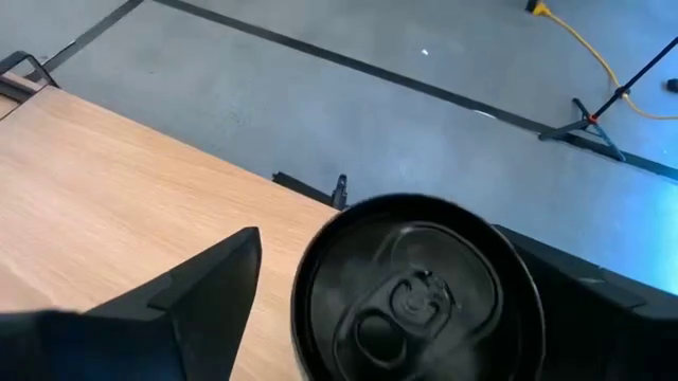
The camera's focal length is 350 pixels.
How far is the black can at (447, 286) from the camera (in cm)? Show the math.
Physical size ≈ 5.4 cm
Edge pixels: (293, 287), (534, 286)
Size in the image = sqrt((534 - 293)^2 + (287 - 286)^2) = 241 px
Depth = focal length * physical size / size in the image = 350 * 5.4 / 241 = 7.8 cm
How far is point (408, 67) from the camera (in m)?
1.806
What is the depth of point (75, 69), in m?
1.602
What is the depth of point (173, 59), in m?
1.679
